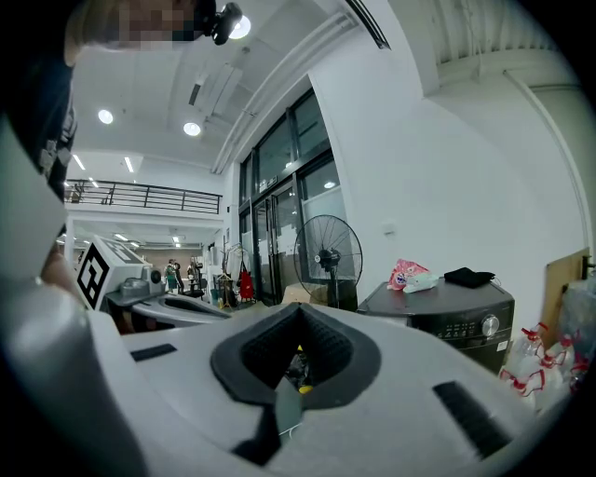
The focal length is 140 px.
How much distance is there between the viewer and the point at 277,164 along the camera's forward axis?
3.053 metres

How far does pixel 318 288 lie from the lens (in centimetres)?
158.5

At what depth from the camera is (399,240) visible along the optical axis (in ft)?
3.436

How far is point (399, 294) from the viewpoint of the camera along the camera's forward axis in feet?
1.853

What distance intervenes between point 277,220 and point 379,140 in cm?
221.9

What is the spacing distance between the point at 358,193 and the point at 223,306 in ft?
11.036

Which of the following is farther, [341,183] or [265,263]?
[265,263]

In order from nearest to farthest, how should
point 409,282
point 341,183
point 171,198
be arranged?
point 409,282, point 341,183, point 171,198

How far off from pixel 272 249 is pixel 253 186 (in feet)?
6.448

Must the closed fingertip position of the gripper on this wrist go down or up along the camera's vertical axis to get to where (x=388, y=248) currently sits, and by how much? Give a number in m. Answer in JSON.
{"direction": "down", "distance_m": 0.063}

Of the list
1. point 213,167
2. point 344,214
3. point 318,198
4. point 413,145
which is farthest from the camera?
point 213,167

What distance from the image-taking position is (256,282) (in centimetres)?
313.1

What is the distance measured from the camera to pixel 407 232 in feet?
3.303

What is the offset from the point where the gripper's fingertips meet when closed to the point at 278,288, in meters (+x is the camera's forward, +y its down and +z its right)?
(2.596, 1.018, -0.406)

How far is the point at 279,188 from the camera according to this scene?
2752mm

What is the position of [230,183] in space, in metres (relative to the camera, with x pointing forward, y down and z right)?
(4.250, -1.703, -2.295)

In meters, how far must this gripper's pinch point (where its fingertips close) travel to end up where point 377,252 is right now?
1.302

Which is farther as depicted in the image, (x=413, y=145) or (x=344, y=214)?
(x=344, y=214)

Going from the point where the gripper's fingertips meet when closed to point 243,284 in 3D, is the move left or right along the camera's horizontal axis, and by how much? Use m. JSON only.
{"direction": "left", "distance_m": 1.247}

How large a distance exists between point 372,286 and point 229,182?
196.82 inches

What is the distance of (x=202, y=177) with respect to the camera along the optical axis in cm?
443.8

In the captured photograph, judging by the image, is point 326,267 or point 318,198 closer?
point 326,267

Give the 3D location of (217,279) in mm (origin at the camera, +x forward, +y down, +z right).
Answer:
(3468, 1216, -2266)

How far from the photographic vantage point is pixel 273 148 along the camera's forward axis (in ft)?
10.762

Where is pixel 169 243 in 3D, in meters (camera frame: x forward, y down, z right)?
(4.435, 0.342, -5.177)

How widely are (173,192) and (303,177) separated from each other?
177.84 inches

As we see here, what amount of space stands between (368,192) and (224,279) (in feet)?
11.068
